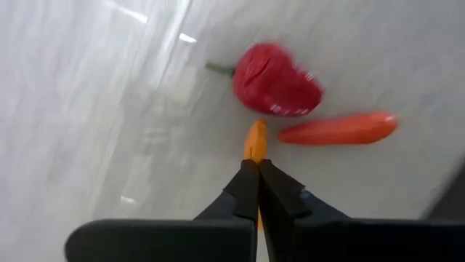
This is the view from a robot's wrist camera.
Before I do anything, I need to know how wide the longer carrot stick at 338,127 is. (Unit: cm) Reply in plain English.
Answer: Probably around 1.3 centimeters.
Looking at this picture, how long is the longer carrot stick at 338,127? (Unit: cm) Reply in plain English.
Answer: I make the longer carrot stick at 338,127 about 5.6 centimeters.
